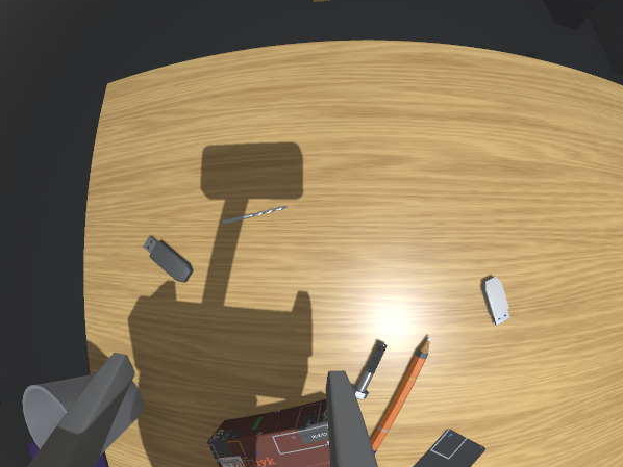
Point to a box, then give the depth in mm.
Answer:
(277, 460), 186 mm

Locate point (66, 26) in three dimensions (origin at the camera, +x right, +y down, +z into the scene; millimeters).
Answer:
(-1728, -1529, 1397)

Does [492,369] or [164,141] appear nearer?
[492,369]

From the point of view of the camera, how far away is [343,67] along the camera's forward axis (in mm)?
255

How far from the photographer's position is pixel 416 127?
0.800 ft

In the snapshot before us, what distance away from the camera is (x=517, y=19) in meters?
1.103

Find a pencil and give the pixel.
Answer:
(401, 395)

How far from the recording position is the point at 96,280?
257mm

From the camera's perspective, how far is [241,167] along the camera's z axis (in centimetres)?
25.4

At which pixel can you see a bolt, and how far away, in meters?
(369, 371), 0.219 meters

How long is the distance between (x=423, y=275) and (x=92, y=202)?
322 mm

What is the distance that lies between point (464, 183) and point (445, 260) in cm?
6.6

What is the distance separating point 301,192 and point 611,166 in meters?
0.334

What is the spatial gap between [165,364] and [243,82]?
0.269m

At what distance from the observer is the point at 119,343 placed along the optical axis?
24.9 cm

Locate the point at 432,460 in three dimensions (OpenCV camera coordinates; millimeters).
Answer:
(112, 199, 212)

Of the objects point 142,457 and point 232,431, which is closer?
point 232,431

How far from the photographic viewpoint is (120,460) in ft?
0.774

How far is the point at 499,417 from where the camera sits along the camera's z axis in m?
0.211

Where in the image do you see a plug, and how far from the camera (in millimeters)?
[169, 259], 241 millimeters

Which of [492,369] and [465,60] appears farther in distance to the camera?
[465,60]
